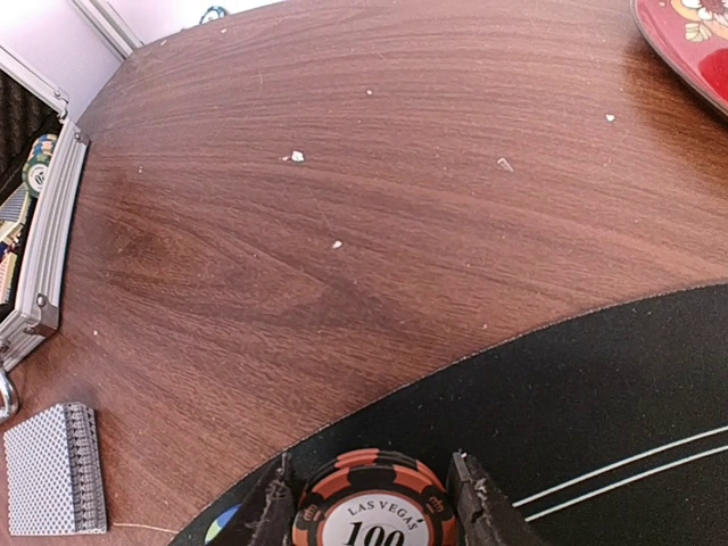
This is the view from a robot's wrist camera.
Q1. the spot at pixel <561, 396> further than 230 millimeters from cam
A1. Nope

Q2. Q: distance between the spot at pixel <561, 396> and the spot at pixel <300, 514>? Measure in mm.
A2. About 77 millimeters

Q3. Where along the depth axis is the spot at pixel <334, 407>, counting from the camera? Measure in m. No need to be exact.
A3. About 0.12 meters

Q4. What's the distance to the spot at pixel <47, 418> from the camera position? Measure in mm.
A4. About 133 millimeters

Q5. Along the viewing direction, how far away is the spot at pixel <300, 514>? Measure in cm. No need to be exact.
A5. About 8 centimeters

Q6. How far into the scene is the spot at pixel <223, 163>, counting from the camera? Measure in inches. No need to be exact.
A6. About 7 inches

